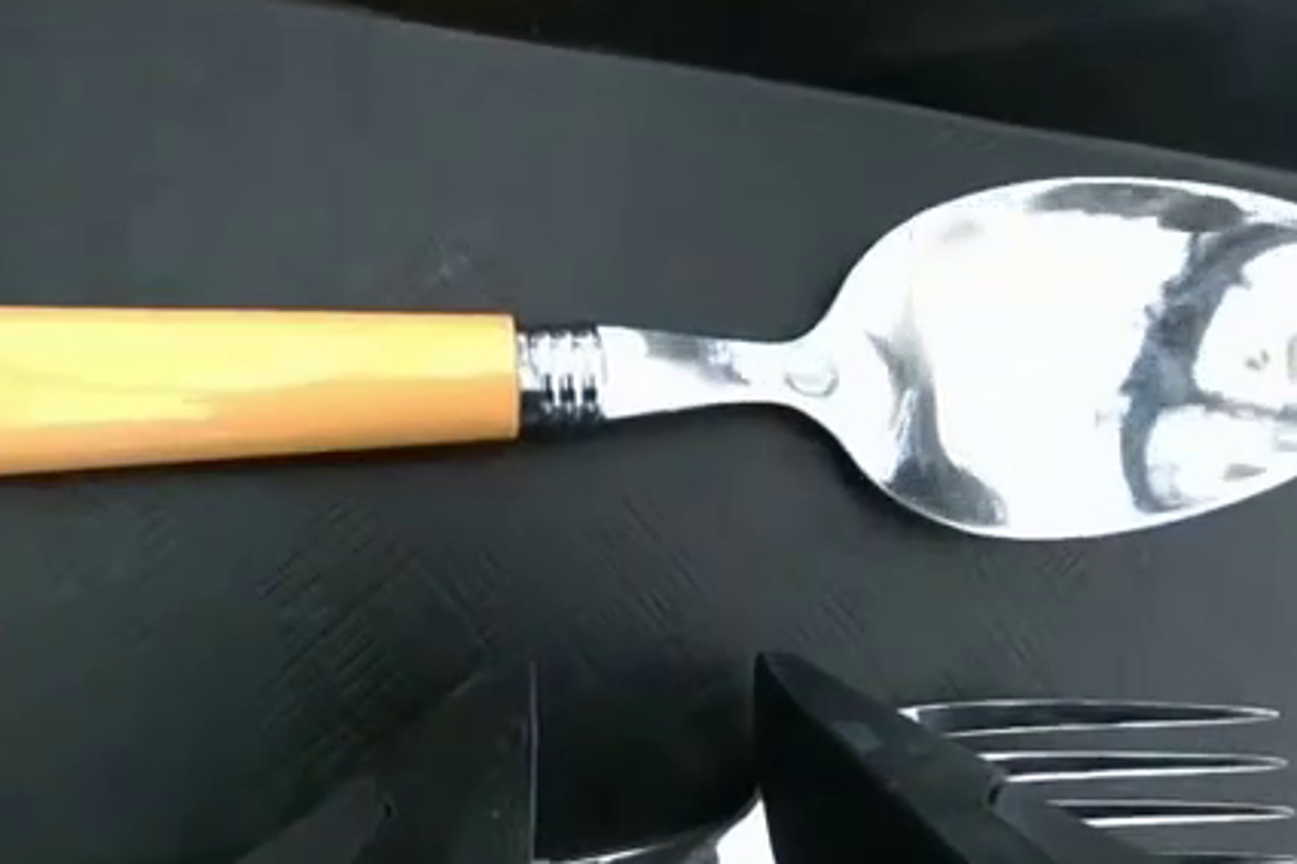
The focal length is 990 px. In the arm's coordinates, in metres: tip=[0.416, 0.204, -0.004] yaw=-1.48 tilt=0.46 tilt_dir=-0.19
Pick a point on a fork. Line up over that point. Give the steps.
Fork: pixel (1136, 767)
Going straight down, the gripper lands at: (654, 682)
Error right in the picture: about 0.062 m
Error up in the picture: about -0.011 m
Picture right, in the arm's axes = (cos(yaw), sin(yaw)) = (cos(-1.48), sin(-1.48)) = (0.091, -0.996)
Picture up, in the arm's axes = (-sin(yaw), cos(yaw)) = (0.996, 0.091)
Move = error right * picture right + error up * picture up = 0.062 * (0.091, -0.996) + (-0.011) * (0.996, 0.091) = (-0.005, -0.063) m
Target = tip + move = (0.416, 0.204) + (-0.005, -0.063) = (0.411, 0.141) m
Distance to move = sqrt((-0.005)^2 + (-0.063)^2) = 0.063 m
Lined up to begin with (within 0.02 m)? 0.063 >= 0.02, so no
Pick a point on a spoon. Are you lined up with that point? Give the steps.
Spoon: pixel (508, 349)
Going straight down, the gripper lands at: (654, 682)
Error right in the picture: about -0.018 m
Error up in the picture: about 0.037 m
Picture right, in the arm's axes = (cos(yaw), sin(yaw)) = (cos(-1.48), sin(-1.48)) = (0.091, -0.996)
Picture up, in the arm's axes = (-sin(yaw), cos(yaw)) = (0.996, 0.091)
Move = error right * picture right + error up * picture up = -0.018 * (0.091, -0.996) + 0.037 * (0.996, 0.091) = (0.035, 0.021) m
Target = tip + move = (0.416, 0.204) + (0.035, 0.021) = (0.451, 0.225) m
Distance to move = sqrt(0.035^2 + 0.021^2) = 0.041 m
Lined up (within 0.02 m)? 0.041 >= 0.02, so no
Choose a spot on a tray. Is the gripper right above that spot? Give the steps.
Tray: pixel (53, 697)
Going straight down, the gripper lands at: (654, 682)
Error right in the picture: about -0.064 m
Error up in the picture: about 0.000 m
Picture right, in the arm's axes = (cos(yaw), sin(yaw)) = (cos(-1.48), sin(-1.48)) = (0.091, -0.996)
Picture up, in the arm's axes = (-sin(yaw), cos(yaw)) = (0.996, 0.091)
Move = error right * picture right + error up * picture up = -0.064 * (0.091, -0.996) + 0.000 * (0.996, 0.091) = (-0.006, 0.064) m
Target = tip + move = (0.416, 0.204) + (-0.006, 0.064) = (0.410, 0.268) m
Distance to move = sqrt((-0.006)^2 + 0.064^2) = 0.064 m
Lined up (within 0.02 m)? 0.064 >= 0.02, so no
